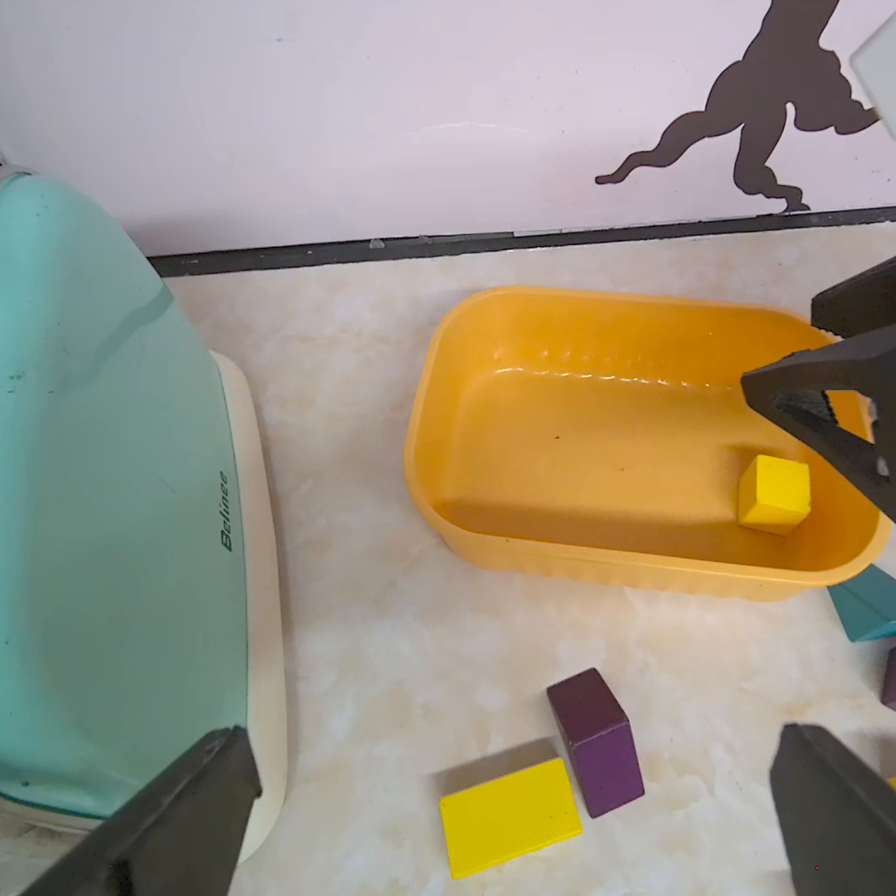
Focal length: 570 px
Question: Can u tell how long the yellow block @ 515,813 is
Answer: 60 mm

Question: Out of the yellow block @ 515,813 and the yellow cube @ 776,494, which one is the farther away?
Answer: the yellow cube

